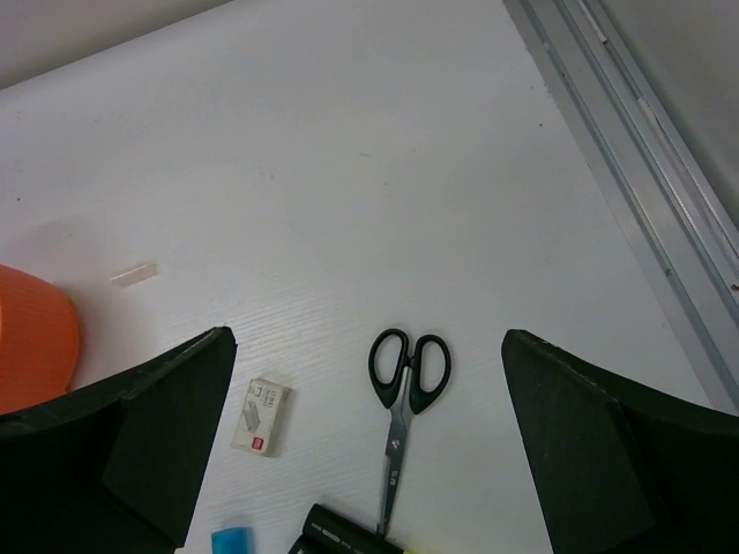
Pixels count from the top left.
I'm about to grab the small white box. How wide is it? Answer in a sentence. It's about 3.1 cm across.
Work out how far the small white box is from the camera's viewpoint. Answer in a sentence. The camera is 35.6 cm from the small white box.
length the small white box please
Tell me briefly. Maybe 5.4 cm.
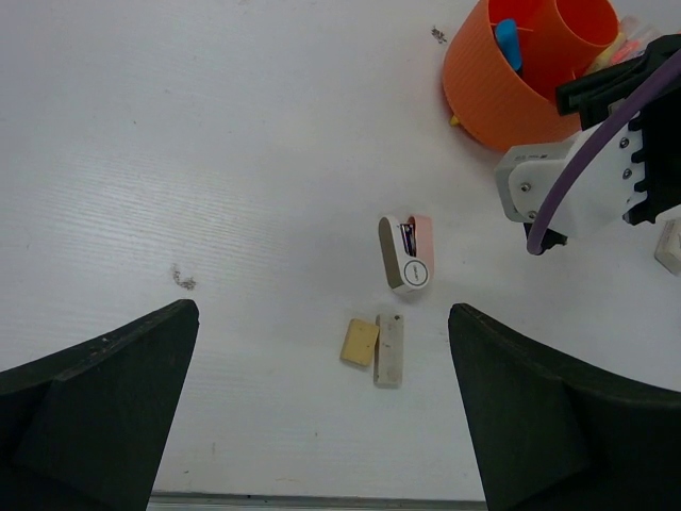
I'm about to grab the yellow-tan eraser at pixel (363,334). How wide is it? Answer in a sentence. It's about 2.4 cm across.
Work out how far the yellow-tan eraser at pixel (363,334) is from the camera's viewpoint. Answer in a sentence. The camera is 31.7 cm from the yellow-tan eraser at pixel (363,334).
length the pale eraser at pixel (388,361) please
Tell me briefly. Maybe 5.5 cm.
